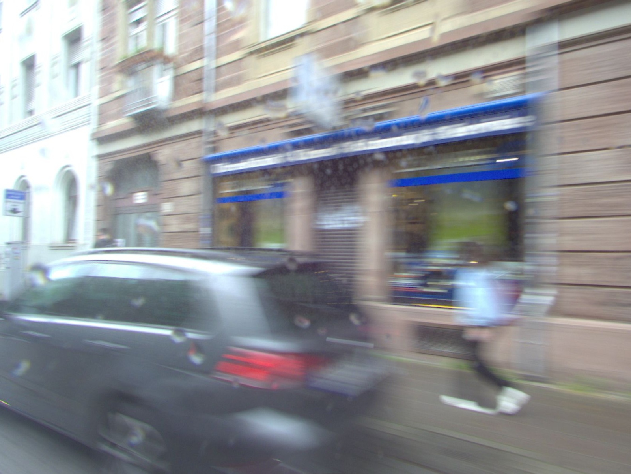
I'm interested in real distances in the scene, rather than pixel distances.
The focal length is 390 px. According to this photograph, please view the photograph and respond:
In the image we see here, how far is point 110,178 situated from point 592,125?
9909mm

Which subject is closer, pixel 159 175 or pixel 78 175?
pixel 159 175

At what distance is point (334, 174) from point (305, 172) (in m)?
0.50

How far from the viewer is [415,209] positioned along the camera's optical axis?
11.0 meters

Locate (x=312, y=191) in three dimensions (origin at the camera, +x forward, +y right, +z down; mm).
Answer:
(6468, -47, -727)

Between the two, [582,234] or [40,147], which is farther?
[40,147]

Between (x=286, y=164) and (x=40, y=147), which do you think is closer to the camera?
(x=286, y=164)

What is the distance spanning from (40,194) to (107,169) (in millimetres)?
3996

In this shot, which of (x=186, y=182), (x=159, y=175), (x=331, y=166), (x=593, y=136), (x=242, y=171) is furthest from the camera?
(x=159, y=175)

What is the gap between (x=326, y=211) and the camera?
642cm

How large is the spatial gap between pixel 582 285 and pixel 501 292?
1.34 metres

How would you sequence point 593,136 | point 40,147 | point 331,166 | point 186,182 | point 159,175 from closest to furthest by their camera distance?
point 593,136
point 331,166
point 186,182
point 159,175
point 40,147

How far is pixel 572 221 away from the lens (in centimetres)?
414

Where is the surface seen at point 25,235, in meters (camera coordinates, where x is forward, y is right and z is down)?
(13.40, -9.67, -0.05)

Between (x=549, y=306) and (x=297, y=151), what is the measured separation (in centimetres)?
418

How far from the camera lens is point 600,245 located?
396 centimetres

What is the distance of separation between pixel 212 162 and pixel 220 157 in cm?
26

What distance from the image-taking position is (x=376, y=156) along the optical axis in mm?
5715

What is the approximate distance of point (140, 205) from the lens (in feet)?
30.5

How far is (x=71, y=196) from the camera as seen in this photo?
11718mm

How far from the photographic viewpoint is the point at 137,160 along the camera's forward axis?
30.9ft

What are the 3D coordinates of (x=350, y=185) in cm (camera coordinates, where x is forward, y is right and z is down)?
(620, 56, -79)

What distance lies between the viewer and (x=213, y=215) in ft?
25.3
